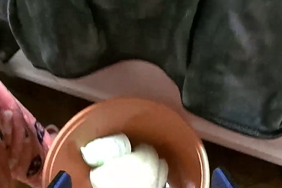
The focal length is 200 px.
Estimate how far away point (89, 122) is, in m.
0.314
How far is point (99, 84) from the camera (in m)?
0.409
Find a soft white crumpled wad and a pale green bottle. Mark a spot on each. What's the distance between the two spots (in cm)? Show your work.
Soft white crumpled wad: at (130, 186), depth ≈ 31.4 cm
Pale green bottle: at (108, 150), depth ≈ 34.4 cm
Offset across the image ≈ 6.8 cm
Depth offset = 34.4 - 31.4 = 3.0 cm
Distance = sqrt(offset across the image^2 + depth offset^2) = sqrt(6.8^2 + 3.0^2) = 7.4 cm
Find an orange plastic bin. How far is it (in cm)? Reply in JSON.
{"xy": [186, 144], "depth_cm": 29.2}
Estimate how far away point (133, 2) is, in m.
0.153
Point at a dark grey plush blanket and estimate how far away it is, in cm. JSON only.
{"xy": [205, 8], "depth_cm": 12.2}
